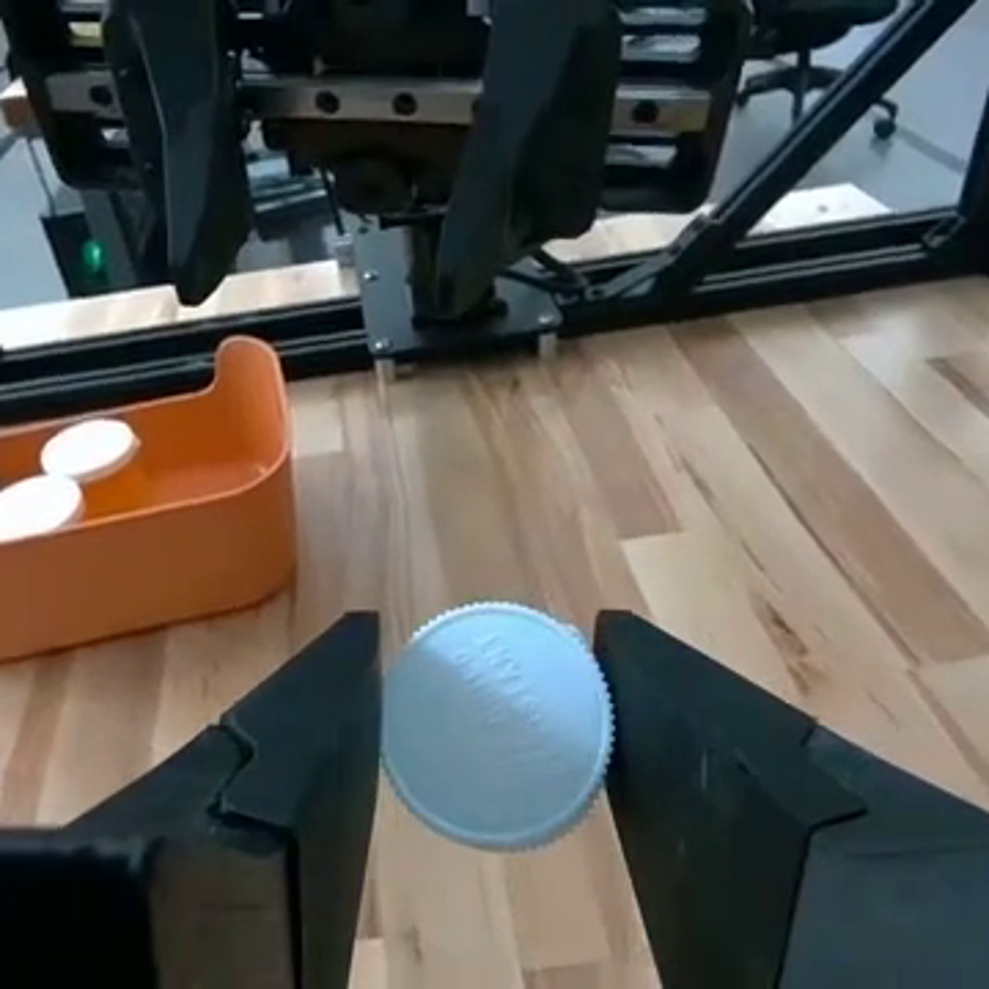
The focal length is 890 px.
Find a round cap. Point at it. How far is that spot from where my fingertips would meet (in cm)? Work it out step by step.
Where the fingertips would meet: pixel (500, 658), depth ~ 11.0 cm
Round cap: pixel (495, 690), depth ~ 9.4 cm
Ahead = object depth - fingertip depth = 9.4 - 11.0 = -1.6 cm
Right of the fingertips ~ -0.2 cm
Down from the fingertips ~ 0.1 cm
Total distance = sqrt(ahead**2 + right**2 + down**2) = sqrt((-1.6)**2 + (-0.2)**2 + 0.1**2) = 1.6 cm
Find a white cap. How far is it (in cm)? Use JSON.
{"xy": [37, 506], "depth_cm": 39.4}
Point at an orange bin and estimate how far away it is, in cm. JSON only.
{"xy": [157, 564], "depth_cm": 38.6}
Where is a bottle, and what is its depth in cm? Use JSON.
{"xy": [92, 451], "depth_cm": 43.0}
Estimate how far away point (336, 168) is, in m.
0.238
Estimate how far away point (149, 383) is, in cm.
58.2
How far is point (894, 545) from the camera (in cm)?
41.0
